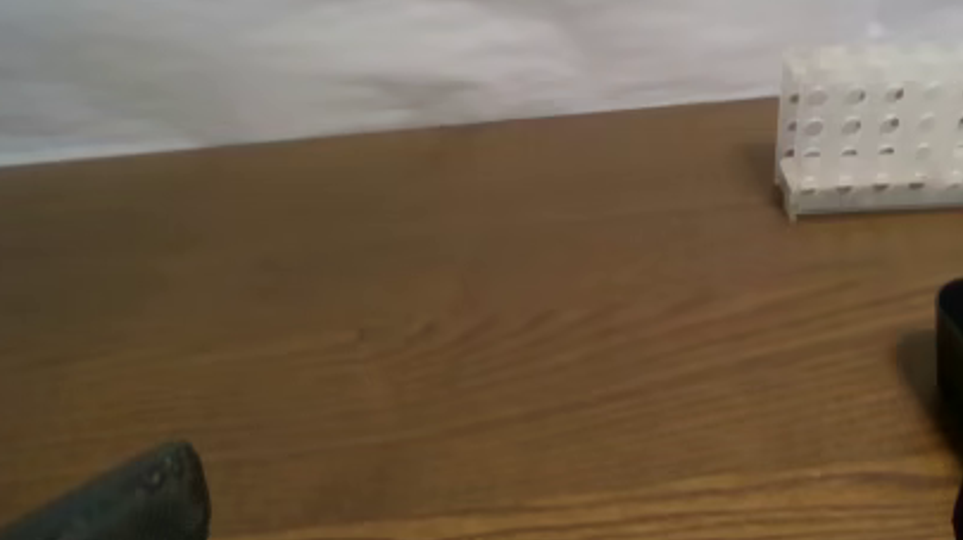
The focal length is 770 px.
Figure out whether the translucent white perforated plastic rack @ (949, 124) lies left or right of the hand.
right
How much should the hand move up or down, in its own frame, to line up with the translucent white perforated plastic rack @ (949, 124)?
0.089 m down
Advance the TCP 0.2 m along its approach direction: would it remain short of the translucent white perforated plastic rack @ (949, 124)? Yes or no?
yes
